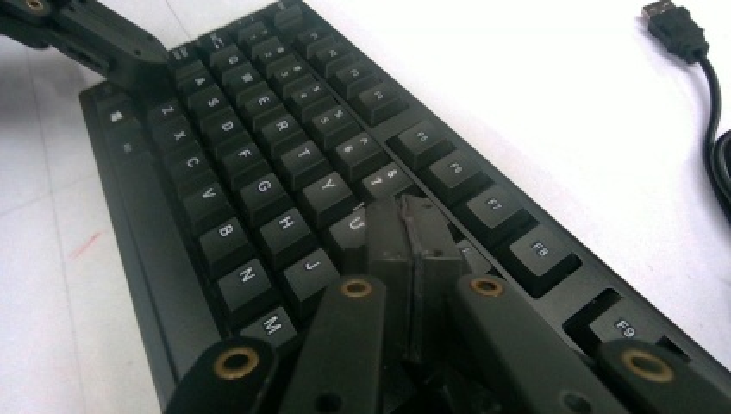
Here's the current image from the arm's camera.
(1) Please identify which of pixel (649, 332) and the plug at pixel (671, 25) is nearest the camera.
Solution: Pixel (649, 332)
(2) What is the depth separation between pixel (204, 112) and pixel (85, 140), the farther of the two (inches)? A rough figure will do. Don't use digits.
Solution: One inch
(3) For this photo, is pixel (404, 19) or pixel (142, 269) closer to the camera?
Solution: Pixel (142, 269)
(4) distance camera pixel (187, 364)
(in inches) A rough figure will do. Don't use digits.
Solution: Four inches
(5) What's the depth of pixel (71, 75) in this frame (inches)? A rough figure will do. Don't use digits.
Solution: Nine inches
